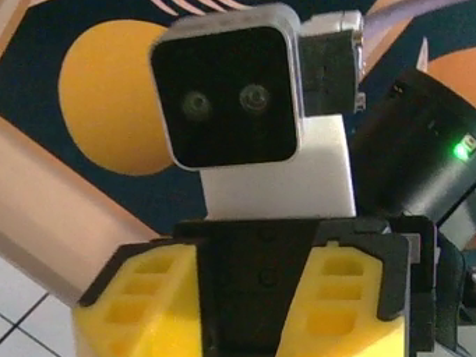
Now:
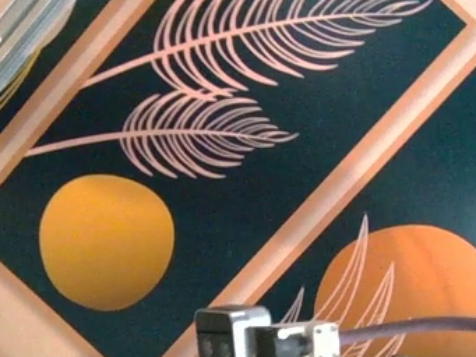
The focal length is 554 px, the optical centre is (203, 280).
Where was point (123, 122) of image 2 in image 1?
out of view
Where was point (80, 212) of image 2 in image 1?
[100, 67]
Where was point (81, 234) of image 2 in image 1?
[105, 93]
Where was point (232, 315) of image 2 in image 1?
moved
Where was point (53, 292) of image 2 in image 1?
[83, 160]
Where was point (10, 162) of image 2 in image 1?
[14, 15]
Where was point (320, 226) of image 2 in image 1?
[372, 58]
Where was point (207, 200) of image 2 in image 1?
hidden
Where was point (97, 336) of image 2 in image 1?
[134, 203]
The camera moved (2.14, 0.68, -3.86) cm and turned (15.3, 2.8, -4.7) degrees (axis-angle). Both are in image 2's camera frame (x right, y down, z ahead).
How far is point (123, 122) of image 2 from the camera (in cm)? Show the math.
Match in image 1: out of view, so can't triangulate
Estimated depth ≈ 70.2 cm
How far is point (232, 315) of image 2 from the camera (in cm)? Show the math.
Match in image 1: it moved, so can't triangulate
Estimated depth ≈ 27.4 cm
